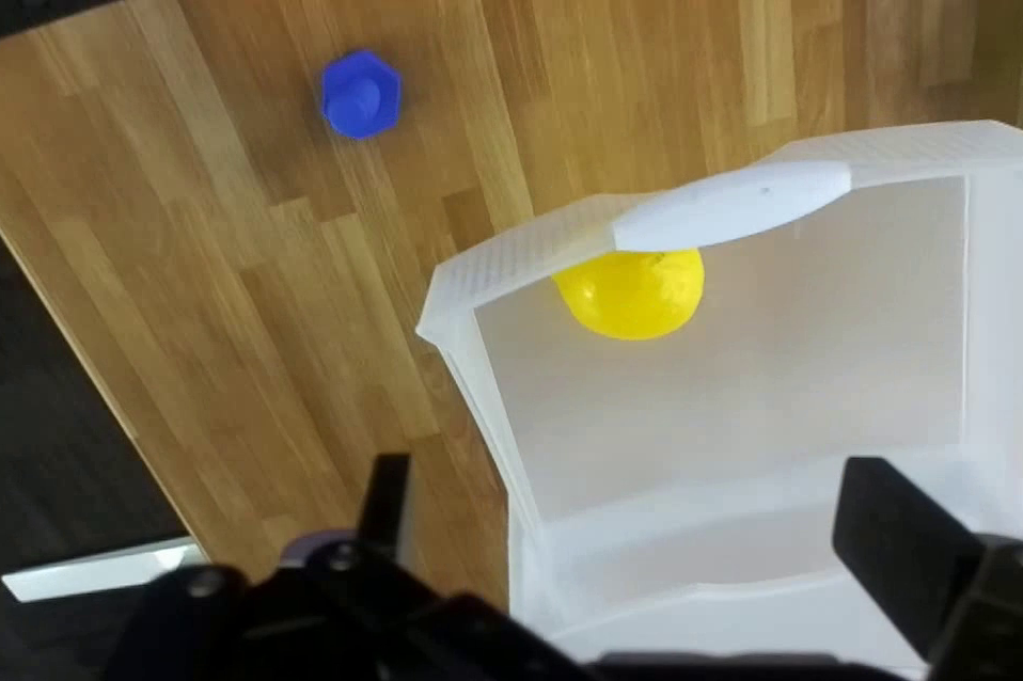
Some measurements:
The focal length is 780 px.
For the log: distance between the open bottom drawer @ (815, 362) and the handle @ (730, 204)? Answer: 14.6 cm.
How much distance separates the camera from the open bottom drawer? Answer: 39.7 cm.
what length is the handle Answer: 8.6 cm.
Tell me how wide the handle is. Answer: 2.4 cm.
